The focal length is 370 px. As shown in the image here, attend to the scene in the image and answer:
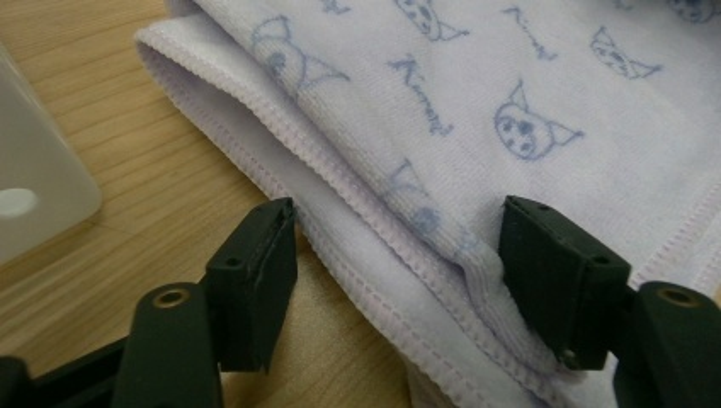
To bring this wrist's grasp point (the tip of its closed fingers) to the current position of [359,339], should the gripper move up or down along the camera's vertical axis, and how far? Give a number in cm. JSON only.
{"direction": "down", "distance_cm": 2.9}

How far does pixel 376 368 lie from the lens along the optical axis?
3.84 inches

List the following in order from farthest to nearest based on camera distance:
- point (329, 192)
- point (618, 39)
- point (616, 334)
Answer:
point (618, 39) > point (329, 192) > point (616, 334)

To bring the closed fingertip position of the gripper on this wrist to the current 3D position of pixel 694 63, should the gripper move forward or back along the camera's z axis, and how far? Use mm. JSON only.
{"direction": "forward", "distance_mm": 19}

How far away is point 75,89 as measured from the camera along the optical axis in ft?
0.413

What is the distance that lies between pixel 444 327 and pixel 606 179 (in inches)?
2.44

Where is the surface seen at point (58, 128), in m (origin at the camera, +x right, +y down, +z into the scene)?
(-0.098, -0.025, 0.118)

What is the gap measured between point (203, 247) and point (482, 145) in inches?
3.25

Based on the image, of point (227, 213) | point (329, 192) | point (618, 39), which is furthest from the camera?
point (618, 39)

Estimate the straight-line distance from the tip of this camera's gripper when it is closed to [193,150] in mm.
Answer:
70

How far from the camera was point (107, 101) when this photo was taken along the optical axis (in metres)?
0.126

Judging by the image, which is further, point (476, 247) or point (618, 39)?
point (618, 39)

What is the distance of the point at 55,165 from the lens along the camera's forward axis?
3.30 inches

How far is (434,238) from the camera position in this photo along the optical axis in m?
0.079

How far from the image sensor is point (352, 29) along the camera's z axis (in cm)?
9.6

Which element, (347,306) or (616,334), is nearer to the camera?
(616,334)

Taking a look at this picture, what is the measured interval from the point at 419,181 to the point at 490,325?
0.115ft

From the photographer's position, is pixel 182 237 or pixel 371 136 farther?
pixel 182 237

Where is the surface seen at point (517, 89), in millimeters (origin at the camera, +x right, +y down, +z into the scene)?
(45, -33, 105)

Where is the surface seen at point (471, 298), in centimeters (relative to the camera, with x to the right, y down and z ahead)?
(2.4, 2.1, 8.1)

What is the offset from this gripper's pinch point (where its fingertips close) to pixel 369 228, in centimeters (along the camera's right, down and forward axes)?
(-0.8, -0.2, -2.9)

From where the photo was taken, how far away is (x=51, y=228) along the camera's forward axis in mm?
95

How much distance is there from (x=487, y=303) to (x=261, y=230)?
0.166ft

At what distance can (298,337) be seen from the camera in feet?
0.323

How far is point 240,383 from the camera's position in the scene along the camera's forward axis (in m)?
0.092

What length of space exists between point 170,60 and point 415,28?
6.7cm
